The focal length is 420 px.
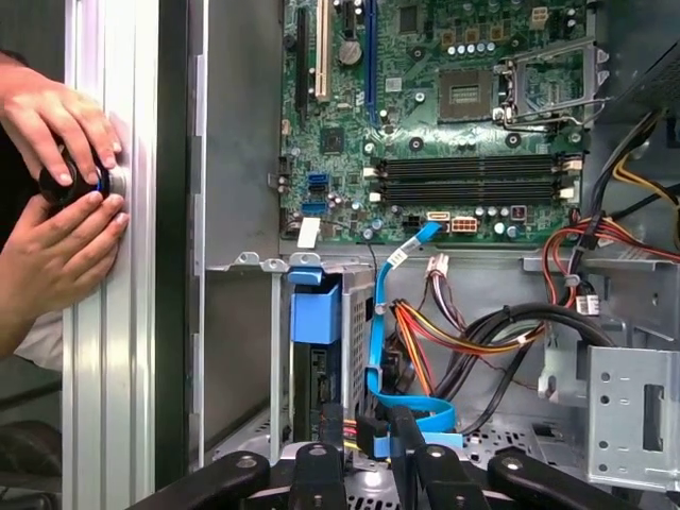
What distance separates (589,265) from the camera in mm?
280

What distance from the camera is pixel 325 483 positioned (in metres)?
0.094

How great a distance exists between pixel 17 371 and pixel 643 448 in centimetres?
170.3

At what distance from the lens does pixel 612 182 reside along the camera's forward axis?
0.317 metres

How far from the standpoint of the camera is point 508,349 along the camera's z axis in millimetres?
284

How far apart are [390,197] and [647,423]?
22.7 centimetres

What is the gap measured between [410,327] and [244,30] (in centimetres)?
25.6

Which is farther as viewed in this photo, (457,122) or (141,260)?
(141,260)

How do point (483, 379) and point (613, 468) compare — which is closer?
point (613, 468)

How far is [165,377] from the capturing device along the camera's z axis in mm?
229

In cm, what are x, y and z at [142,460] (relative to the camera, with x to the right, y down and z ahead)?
(-21.1, 21.4, 44.5)

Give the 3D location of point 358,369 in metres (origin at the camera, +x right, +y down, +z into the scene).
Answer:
(0.012, 0.068, 0.261)

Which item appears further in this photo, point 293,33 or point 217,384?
point 293,33

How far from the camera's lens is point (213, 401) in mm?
272

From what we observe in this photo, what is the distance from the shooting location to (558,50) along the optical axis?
306mm

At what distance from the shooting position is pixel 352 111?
14.23 inches

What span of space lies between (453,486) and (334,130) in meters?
0.318
